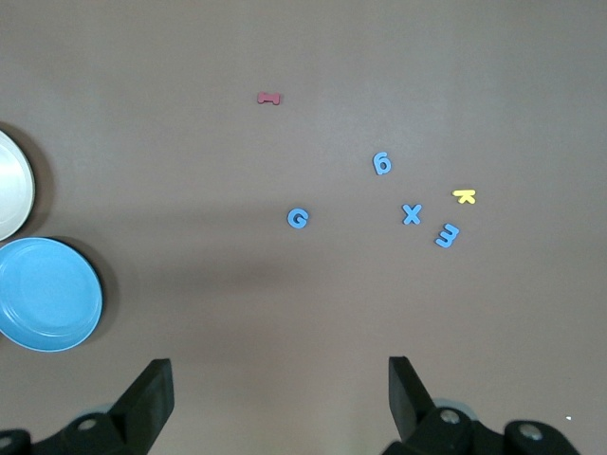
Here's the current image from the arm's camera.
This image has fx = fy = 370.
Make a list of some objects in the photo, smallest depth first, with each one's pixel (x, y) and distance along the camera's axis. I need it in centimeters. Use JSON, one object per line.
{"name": "white plate", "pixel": [16, 177], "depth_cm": 58.2}
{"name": "blue letter X", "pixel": [412, 213], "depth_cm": 58.6}
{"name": "blue plate", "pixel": [51, 299], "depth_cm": 61.3}

